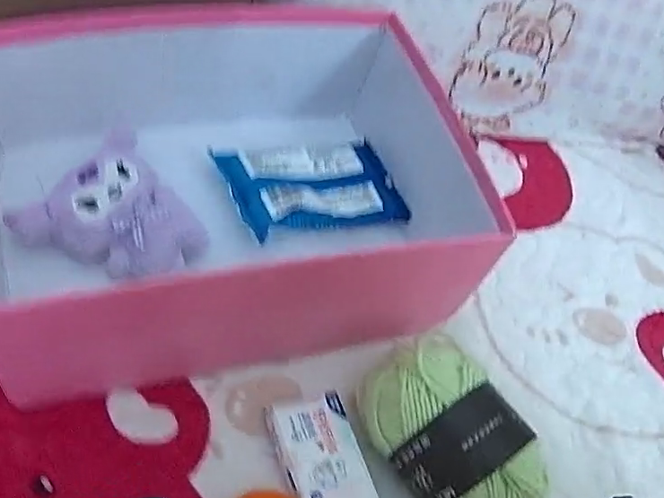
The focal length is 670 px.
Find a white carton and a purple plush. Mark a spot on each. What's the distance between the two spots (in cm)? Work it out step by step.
White carton: at (322, 463), depth ~ 36.8 cm
Purple plush: at (111, 216), depth ~ 37.4 cm
Difference in the image plane ~ 19.2 cm
Depth difference = 37.4 - 36.8 = 0.6 cm
Distance = sqrt(difference in the image plane**2 + depth difference**2) = sqrt(19.2**2 + 0.6**2) = 19.2 cm
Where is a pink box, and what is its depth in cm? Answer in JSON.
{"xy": [232, 324], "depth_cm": 34.2}
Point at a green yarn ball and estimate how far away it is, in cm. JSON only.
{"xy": [457, 441], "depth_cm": 34.6}
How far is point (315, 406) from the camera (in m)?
0.383
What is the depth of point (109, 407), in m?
0.361
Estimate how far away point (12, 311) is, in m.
0.255
